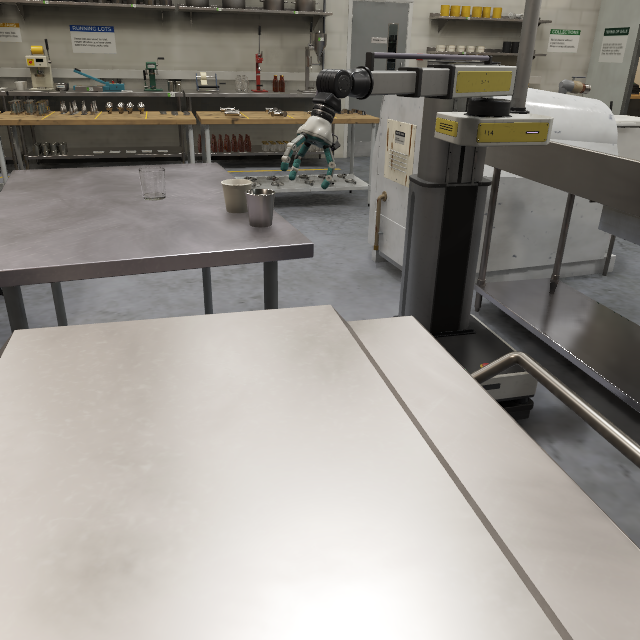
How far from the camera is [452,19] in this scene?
25.650 ft

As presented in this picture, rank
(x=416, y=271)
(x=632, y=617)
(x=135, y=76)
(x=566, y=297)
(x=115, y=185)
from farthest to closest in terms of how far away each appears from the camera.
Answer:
1. (x=135, y=76)
2. (x=566, y=297)
3. (x=416, y=271)
4. (x=115, y=185)
5. (x=632, y=617)

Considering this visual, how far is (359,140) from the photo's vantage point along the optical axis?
835.3cm

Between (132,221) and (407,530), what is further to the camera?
(132,221)

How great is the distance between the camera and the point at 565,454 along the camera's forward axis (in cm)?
216.5

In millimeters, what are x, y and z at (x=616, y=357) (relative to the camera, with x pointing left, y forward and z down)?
(-1279, 2513, 162)

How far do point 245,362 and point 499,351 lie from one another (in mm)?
1931

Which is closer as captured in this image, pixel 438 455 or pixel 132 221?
pixel 438 455

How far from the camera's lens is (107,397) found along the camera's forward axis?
1.800 feet

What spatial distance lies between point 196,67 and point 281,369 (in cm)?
774.0

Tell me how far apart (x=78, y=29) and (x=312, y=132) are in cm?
689.2

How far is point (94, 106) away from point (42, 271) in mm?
4551

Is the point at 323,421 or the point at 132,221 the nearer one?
the point at 323,421

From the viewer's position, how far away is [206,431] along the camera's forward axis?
50.3 cm

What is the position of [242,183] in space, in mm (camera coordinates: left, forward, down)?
(234, 1759, -412)

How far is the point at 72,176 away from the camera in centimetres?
217.5

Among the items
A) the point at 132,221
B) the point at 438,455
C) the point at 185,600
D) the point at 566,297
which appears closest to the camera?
the point at 185,600

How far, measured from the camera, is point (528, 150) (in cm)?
261.8

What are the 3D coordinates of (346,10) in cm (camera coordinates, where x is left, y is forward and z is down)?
(-34.6, 761.2, -404.3)

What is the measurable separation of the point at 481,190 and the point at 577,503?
76.33 inches

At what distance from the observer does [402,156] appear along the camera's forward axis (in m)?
3.516

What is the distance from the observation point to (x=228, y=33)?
24.209ft

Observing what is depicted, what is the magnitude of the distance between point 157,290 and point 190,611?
3.374 meters
